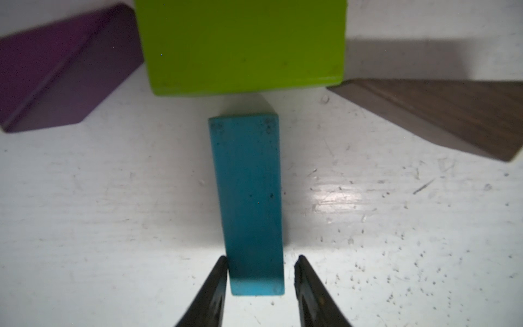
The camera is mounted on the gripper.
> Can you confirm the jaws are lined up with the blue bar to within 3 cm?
No.
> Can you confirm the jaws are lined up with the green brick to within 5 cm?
No.
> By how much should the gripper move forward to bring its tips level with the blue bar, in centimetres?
0.6 cm.
